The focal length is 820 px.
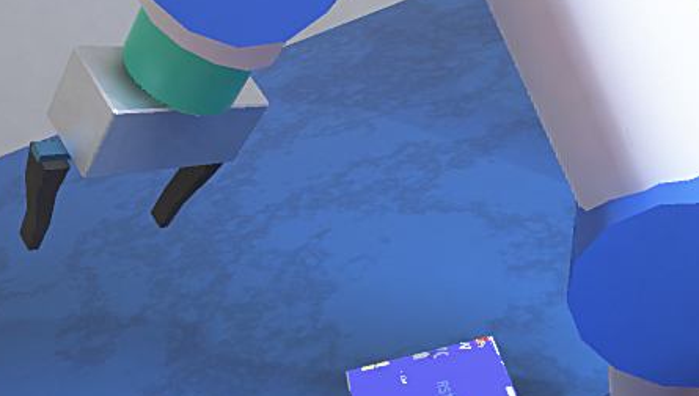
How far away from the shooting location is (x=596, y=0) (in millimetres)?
320

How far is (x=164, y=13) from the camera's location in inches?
14.79

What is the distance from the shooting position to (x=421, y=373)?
0.350 m

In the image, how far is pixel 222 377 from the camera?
2.231 feet

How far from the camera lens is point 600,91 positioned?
33.7cm

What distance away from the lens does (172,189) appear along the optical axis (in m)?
0.524

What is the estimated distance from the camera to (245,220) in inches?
35.77

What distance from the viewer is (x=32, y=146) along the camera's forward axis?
0.416 m
